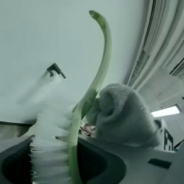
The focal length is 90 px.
The white bristles at (x=50, y=164) are at a depth of 7.5 cm.
The depth of pixel (x=35, y=25) is 43.4 cm.
The range from the camera to pixel (x=67, y=23) is 58.6 cm.
Between pixel (x=89, y=67) and pixel (x=139, y=113), the lens is nearest to pixel (x=139, y=113).
The estimated depth of pixel (x=80, y=143) from the camera is 9.4 cm.
From the look of it, pixel (x=48, y=160) is 7.6 cm from the camera.
The z-distance from the camera to pixel (x=45, y=141) is 8.6 cm.
